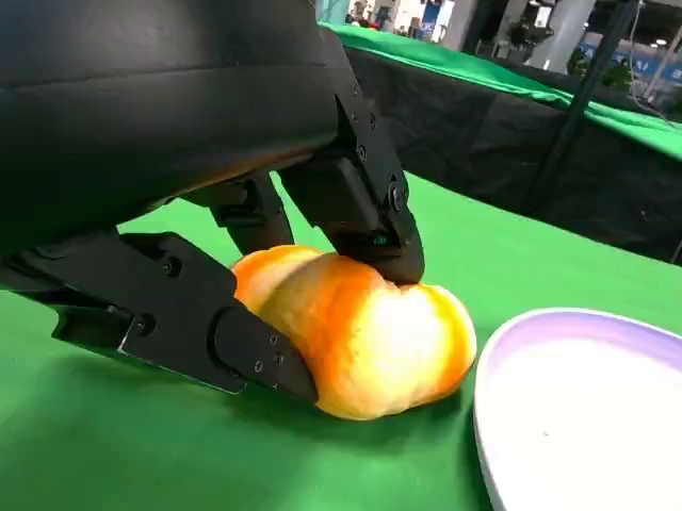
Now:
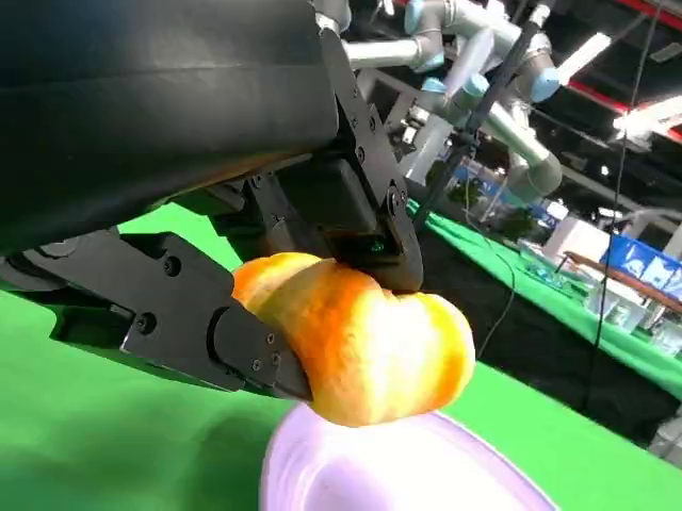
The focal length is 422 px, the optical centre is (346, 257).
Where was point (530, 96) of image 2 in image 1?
out of view
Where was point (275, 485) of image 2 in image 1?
[493, 438]
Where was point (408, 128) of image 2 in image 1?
[541, 7]
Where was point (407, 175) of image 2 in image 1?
[544, 68]
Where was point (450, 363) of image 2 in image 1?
moved
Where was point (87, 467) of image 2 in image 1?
[277, 421]
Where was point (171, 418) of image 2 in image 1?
hidden
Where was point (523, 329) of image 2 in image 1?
out of view
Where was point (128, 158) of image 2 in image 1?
on the gripper
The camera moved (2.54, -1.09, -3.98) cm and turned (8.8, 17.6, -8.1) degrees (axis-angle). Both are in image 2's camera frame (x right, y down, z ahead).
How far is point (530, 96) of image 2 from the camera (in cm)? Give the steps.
In image 1: out of view, so can't triangulate
Depth ≈ 155.9 cm
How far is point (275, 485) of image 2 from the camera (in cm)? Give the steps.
In image 1: (493, 438)
Lens distortion: small
Without the rotation = (493, 438) rotated by (-8.8, -17.6, 8.1) degrees = (332, 520)
Parallax in x = 332 − 275 = 57 px
Pixels from centre = 332 − 346 = -14 px
Depth = (focal length × move right − pixels from centre × move ahead) ÷ parallax = (422 × 2.54 − (-14) × (-3.98)) ÷ 57 = (1071.88 − 55.72) ÷ 57 = 1016.16 ÷ 57 = 17.8 cm
